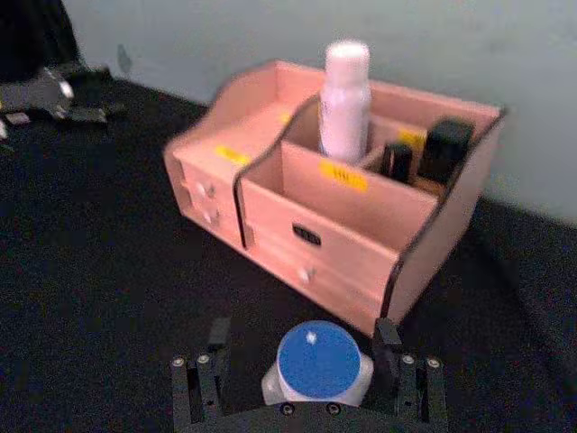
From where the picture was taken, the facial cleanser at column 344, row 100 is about 29.5 centimeters away.
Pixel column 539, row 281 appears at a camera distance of 32.8 centimeters.
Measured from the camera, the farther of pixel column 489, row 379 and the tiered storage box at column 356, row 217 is the tiered storage box at column 356, row 217.
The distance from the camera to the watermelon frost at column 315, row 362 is 21.6 centimeters.
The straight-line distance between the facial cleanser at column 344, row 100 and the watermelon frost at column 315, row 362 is 20.4 centimeters.
